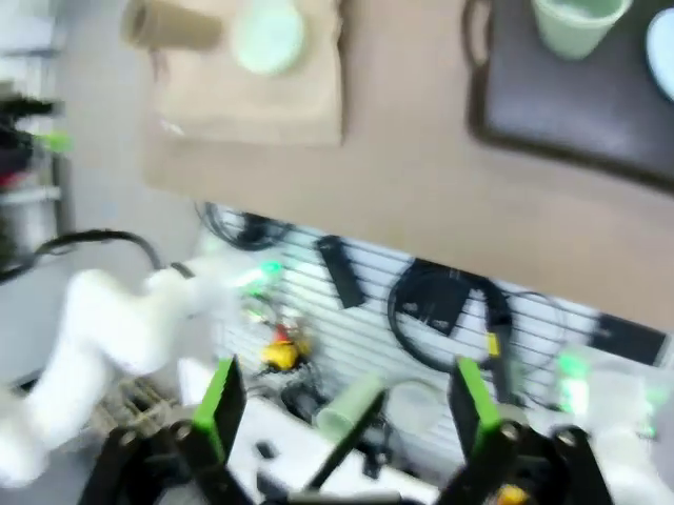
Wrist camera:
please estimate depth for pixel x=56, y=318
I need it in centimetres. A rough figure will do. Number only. 338
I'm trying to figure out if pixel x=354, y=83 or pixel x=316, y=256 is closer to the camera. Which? pixel x=354, y=83
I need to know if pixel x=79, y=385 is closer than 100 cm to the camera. Yes
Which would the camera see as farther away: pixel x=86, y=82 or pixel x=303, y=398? pixel x=86, y=82
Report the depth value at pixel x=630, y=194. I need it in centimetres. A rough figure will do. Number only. 35
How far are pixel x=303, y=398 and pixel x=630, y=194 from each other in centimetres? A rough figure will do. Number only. 76
